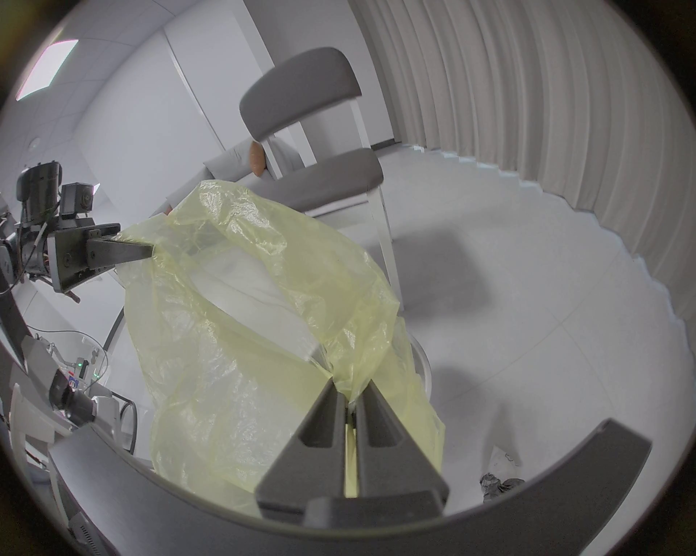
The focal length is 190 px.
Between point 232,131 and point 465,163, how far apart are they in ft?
8.12

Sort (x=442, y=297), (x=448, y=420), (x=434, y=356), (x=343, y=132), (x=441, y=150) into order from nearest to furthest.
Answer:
(x=448, y=420)
(x=434, y=356)
(x=442, y=297)
(x=441, y=150)
(x=343, y=132)

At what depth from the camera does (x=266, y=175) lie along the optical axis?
144.8 centimetres

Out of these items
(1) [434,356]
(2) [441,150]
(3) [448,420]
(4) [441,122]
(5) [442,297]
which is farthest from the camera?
(2) [441,150]

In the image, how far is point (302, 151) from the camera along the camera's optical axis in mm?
1447

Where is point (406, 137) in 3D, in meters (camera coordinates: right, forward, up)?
(0.711, 1.904, 1.719)

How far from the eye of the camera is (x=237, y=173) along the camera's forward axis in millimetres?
1719

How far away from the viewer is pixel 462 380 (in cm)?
40.8

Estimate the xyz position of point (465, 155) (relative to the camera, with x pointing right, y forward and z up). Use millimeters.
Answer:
(991, 1244, 1033)

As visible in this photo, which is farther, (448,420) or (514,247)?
(514,247)

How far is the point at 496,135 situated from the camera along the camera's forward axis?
34.02 inches

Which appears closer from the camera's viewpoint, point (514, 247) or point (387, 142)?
point (514, 247)

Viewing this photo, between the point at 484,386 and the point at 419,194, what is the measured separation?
1081 mm

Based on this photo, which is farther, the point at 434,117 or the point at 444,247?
the point at 434,117

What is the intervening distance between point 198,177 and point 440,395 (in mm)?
2734

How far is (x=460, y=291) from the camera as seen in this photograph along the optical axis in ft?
1.89

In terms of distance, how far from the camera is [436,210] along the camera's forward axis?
3.004 ft

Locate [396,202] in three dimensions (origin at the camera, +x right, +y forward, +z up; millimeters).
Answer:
(302, 1103, 472)

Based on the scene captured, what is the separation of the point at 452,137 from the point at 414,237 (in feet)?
4.12

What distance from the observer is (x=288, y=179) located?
539 mm

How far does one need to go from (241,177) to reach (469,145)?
7.333ft

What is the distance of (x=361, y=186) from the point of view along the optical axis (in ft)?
1.01

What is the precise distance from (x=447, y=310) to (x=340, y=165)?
1.750 feet
